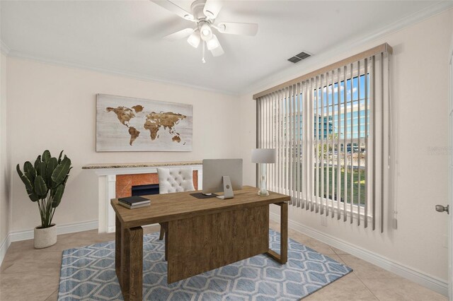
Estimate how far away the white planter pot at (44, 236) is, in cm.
279.9
